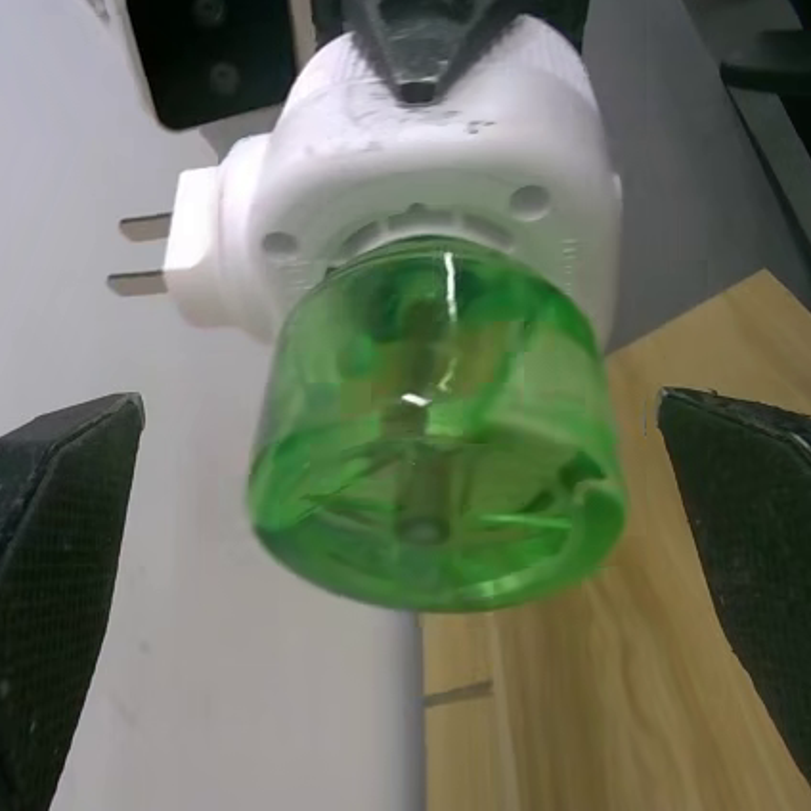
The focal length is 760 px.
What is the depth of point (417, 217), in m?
0.10
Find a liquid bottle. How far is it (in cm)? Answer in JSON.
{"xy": [435, 435], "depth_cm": 7.9}
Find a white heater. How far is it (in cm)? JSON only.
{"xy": [427, 152], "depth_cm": 9.3}
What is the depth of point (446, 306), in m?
0.09
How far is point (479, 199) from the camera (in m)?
0.10
